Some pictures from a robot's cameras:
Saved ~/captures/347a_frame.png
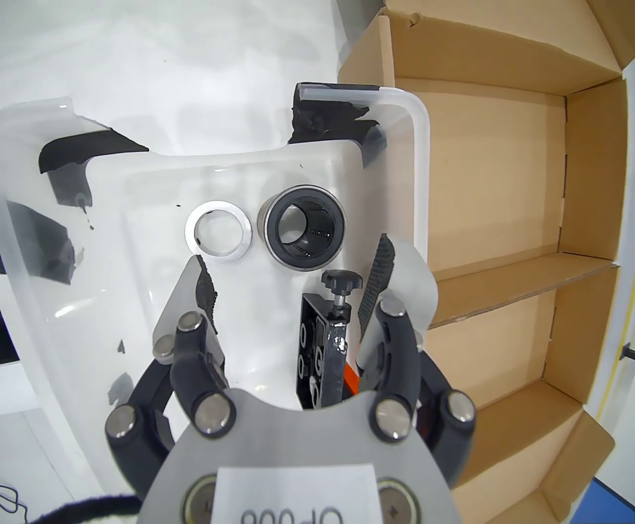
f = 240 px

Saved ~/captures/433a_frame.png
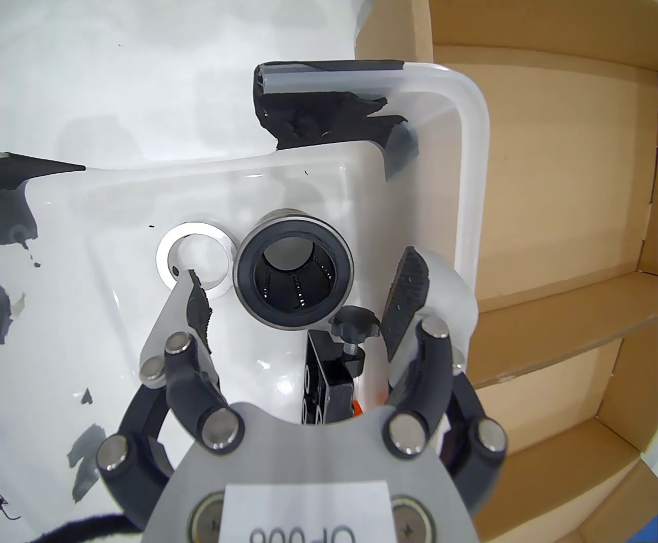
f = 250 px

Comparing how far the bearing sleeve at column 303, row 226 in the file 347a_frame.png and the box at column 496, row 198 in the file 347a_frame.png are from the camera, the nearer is the bearing sleeve.
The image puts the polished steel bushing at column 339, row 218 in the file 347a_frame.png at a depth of 5.7 inches.
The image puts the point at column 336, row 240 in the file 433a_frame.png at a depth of 4.0 inches.
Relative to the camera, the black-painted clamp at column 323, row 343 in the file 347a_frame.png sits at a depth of 7.0 inches.
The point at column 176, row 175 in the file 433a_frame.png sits 5.9 inches from the camera.
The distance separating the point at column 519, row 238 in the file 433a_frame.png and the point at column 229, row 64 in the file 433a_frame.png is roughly 9.6 inches.
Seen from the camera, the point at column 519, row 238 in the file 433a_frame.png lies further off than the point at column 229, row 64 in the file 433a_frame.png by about 2.3 inches.
